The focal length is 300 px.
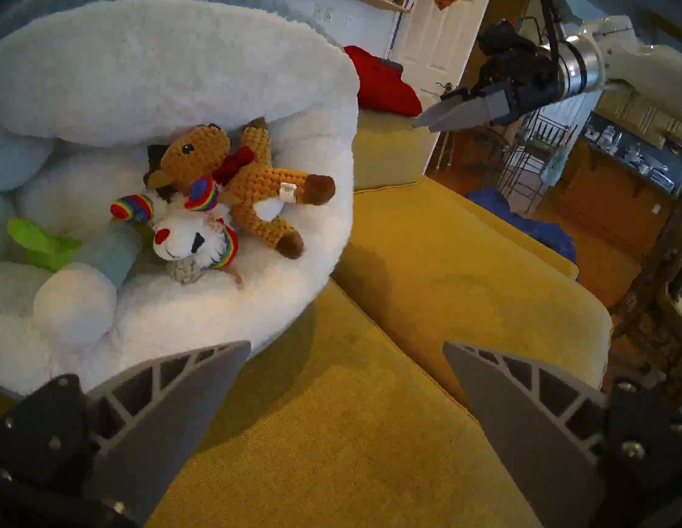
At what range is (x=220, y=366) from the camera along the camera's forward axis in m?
0.094

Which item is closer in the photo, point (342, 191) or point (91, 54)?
point (91, 54)

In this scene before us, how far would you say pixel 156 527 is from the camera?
18.8cm

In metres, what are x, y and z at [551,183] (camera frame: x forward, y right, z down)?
(2.718, 2.096, -0.798)

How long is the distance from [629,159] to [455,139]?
2.258m

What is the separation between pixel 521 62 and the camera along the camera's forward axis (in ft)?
0.952

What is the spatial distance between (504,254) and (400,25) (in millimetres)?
2687

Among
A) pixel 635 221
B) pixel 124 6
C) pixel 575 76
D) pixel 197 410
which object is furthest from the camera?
pixel 635 221

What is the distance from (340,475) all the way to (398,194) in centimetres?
68.8

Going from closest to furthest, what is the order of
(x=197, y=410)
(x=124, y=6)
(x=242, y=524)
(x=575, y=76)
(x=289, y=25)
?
(x=197, y=410) → (x=124, y=6) → (x=242, y=524) → (x=289, y=25) → (x=575, y=76)

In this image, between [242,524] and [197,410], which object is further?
[242,524]

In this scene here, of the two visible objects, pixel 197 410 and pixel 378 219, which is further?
pixel 378 219

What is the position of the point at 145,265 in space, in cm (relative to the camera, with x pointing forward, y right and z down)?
(25.8, -17.9, 0.1)

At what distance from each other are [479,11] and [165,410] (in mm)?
2911

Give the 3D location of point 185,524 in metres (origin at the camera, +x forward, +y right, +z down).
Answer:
(0.197, -0.126, 0.210)

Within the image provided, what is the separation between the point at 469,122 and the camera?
0.291 metres

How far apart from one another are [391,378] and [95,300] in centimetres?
31.2

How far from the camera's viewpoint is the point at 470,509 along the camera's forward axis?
248 mm

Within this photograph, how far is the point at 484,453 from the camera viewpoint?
303 mm

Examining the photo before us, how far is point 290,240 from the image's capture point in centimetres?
28.1

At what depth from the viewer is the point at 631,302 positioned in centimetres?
120.3

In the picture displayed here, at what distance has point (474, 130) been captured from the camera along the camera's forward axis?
320.5 cm

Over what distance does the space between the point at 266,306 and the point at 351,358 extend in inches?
5.86
